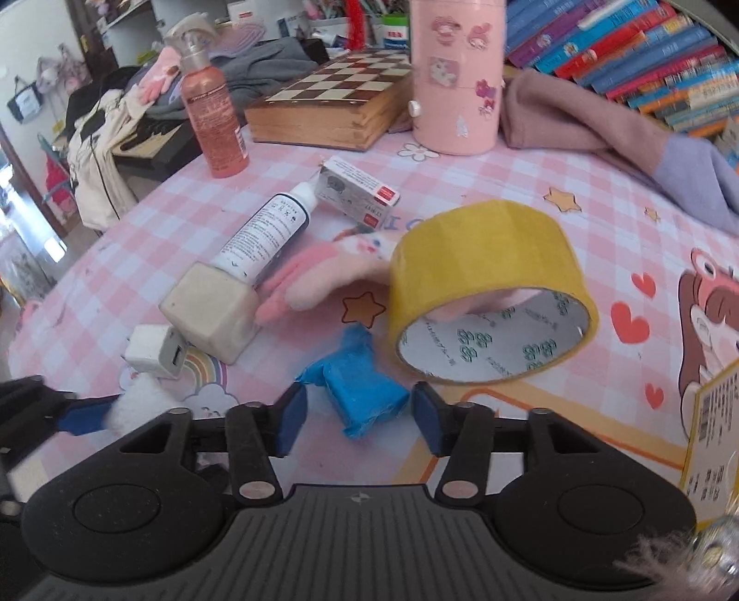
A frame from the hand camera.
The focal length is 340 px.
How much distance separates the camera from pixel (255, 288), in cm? 19.9 cm
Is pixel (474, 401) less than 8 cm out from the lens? no
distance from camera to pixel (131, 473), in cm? 5.2 cm
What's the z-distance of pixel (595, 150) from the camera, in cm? 28.1 cm
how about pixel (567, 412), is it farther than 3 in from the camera yes
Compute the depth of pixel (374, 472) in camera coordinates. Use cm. 14.6 cm
